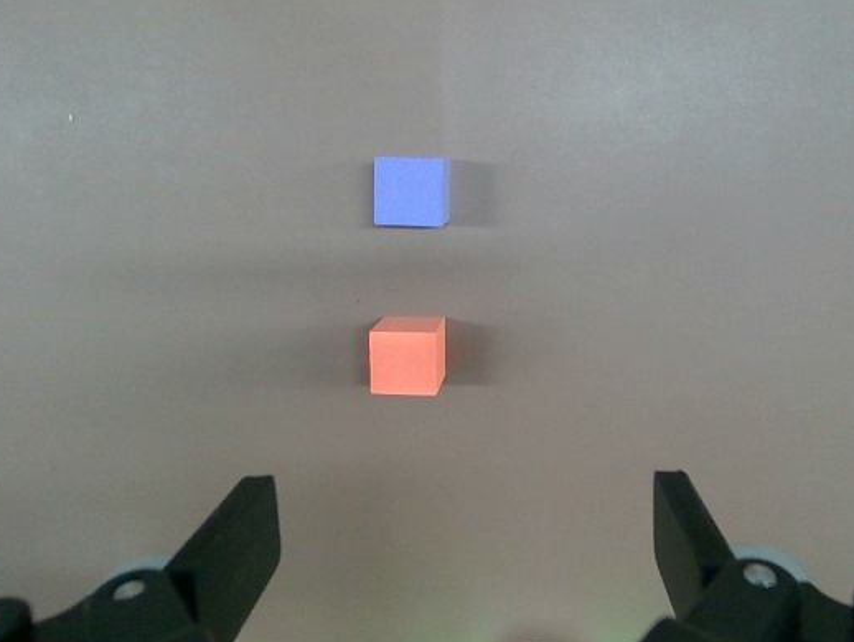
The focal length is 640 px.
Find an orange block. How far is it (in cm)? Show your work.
Pixel: (408, 355)
Opposite edges: (368, 356), (445, 356)
Size in the image = 445 - 368 = 77 px
Actual size ≈ 7.1 cm
Depth = focal length * actual size / size in the image = 640 * 7.1 / 77 = 59.0 cm
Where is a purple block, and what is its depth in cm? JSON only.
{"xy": [411, 190], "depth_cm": 56.1}
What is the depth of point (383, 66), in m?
0.605
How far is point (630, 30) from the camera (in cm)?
58.9
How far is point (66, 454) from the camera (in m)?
0.685
